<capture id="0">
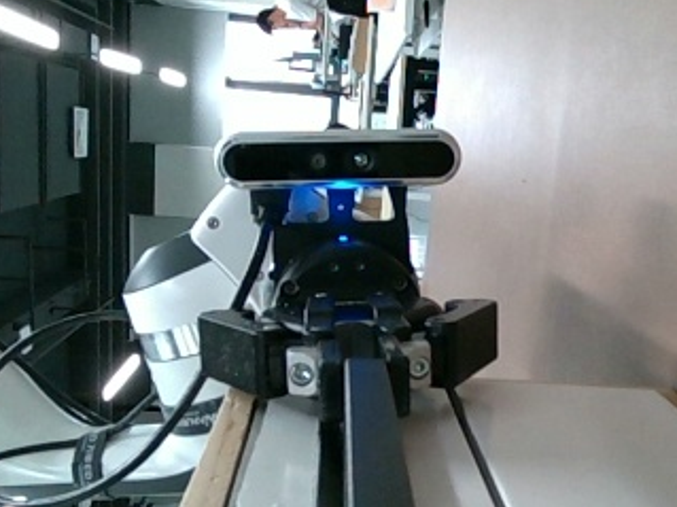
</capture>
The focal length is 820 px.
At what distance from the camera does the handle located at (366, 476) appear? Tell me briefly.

Estimated at 177 mm.

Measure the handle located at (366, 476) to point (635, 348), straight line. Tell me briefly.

~299 mm

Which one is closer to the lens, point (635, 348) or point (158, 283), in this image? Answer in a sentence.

It looks like point (635, 348) is nearer.

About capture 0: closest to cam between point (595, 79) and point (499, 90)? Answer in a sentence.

Point (595, 79) is closer.

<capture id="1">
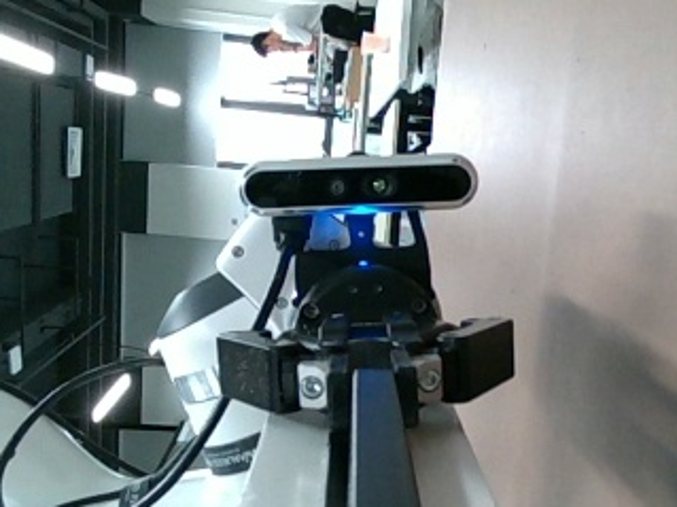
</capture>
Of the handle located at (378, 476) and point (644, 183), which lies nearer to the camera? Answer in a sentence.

That would be the handle located at (378, 476).

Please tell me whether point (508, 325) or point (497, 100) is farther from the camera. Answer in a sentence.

I'd go with point (497, 100).

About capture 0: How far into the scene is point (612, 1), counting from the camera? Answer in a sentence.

That's 515 mm.

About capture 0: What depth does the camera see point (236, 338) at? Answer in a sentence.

It's roughly 312 mm from the lens.

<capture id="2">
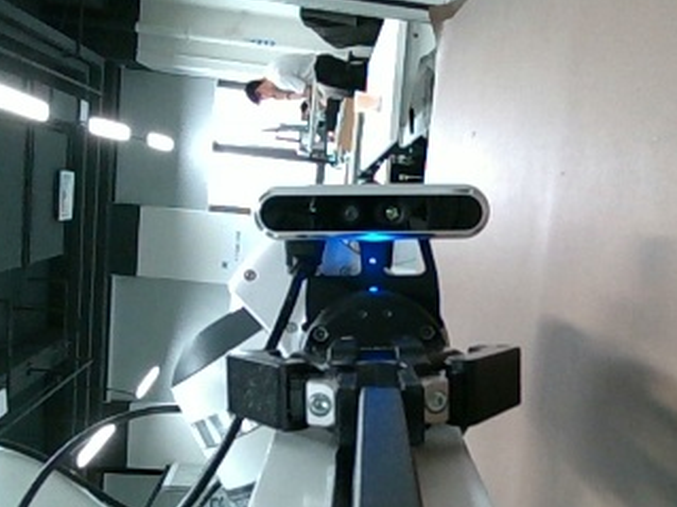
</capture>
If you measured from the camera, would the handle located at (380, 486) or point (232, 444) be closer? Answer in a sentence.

I'd say the handle located at (380, 486).

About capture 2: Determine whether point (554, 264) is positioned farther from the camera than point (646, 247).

yep

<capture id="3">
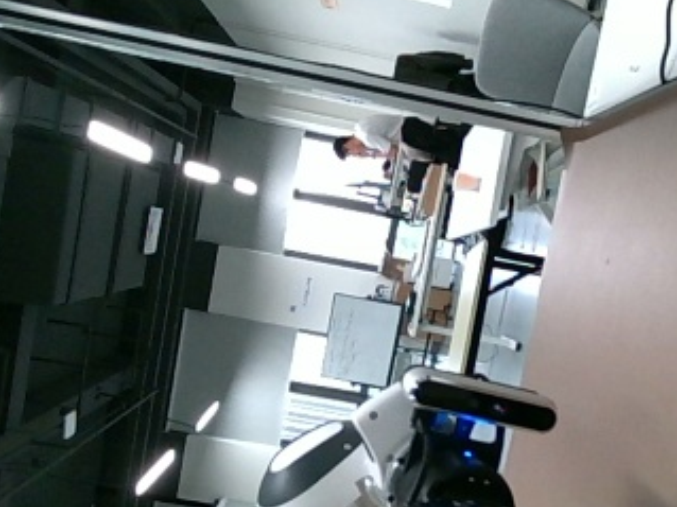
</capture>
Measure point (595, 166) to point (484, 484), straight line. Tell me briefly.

~751 mm

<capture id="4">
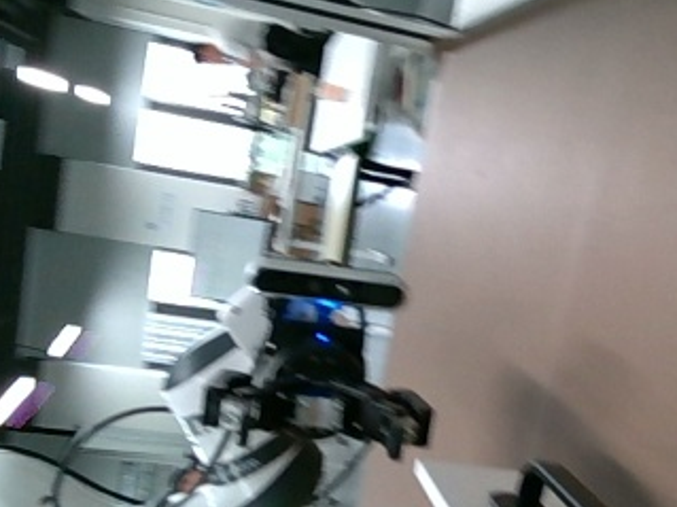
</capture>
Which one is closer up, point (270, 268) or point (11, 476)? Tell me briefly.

Should be point (270, 268).

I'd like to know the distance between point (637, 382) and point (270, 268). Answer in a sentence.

I get 298 mm.

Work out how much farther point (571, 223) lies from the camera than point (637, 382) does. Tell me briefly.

177 mm.

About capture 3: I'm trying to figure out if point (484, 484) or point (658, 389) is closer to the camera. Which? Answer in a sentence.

Point (484, 484) is nearer the lens.

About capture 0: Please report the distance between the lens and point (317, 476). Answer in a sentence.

The camera is 244 mm from point (317, 476).

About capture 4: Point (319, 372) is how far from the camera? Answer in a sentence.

It's roughly 648 mm from the lens.

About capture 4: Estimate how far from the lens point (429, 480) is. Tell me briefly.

Close to 457 mm.

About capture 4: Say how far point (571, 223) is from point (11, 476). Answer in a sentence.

That's roughly 567 mm.

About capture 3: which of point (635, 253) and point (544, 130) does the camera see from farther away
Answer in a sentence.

Point (544, 130) is further.

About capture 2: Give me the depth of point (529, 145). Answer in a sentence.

Point (529, 145) sits about 724 mm away.

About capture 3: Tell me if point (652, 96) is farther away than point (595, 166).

nope

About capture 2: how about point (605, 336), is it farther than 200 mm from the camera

yep

